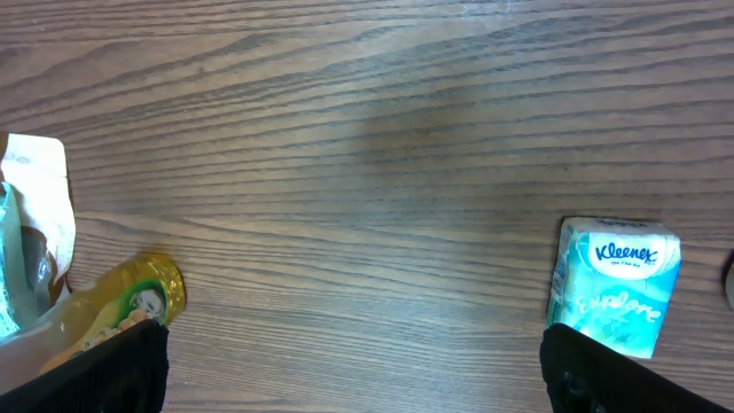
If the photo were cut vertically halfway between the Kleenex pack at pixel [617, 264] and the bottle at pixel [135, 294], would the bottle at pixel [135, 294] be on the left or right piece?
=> Left.
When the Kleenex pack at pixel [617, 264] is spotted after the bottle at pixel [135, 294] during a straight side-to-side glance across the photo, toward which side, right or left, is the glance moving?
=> Right.
